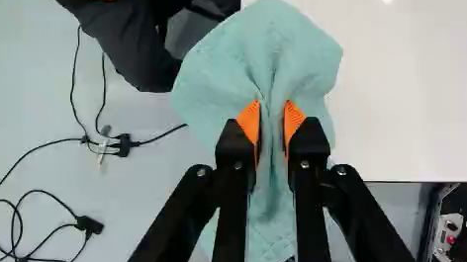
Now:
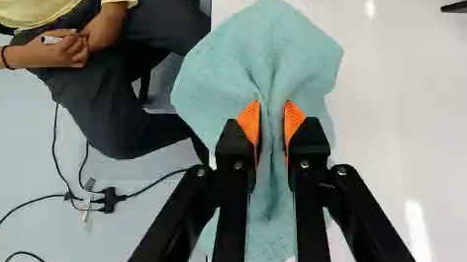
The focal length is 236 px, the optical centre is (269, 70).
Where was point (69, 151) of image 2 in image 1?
[87, 99]
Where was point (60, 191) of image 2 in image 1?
[77, 135]
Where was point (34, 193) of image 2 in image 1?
[51, 136]
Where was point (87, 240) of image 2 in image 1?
[102, 181]
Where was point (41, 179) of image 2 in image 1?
[57, 124]
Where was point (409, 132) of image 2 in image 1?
[426, 52]
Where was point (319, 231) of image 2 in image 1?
on the gripper
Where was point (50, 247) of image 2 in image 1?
[66, 186]
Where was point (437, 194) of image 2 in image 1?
[449, 105]
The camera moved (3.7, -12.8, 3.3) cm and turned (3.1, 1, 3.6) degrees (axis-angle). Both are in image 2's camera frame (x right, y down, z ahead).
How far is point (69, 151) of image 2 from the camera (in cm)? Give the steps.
Match in image 1: (87, 99)
Lens distortion: small
Corrected for the turn = (87, 99) rotated by (-3.1, -1, -3.6) degrees = (81, 124)
Parallax in y = 124 - 151 = -27 px
Pixels from centre = 124 - 70 = 54 px
Depth = (focal length · move down - pixels from centre · move ahead) / parallax = (236 · (-12.8) - 54 · 3.3) / (-27) = (-3020.8 - 178.2) / (-27) = -3199 / (-27) = 118.5 cm
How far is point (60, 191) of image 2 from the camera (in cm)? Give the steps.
Match in image 1: (77, 135)
Lens distortion: too large to triangulate
Estimated depth ≈ 112.9 cm
